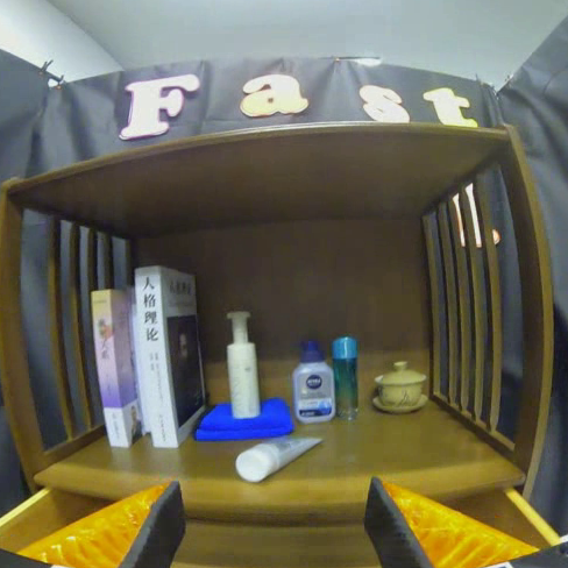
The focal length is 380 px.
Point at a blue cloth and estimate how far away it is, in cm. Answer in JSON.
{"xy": [221, 428], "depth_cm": 45.9}
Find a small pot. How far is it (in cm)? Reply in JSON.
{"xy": [397, 384], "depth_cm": 50.1}
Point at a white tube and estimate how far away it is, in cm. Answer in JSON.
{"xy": [263, 460], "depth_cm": 34.5}
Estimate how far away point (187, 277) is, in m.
0.567
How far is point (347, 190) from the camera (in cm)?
46.4
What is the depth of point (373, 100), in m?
1.283
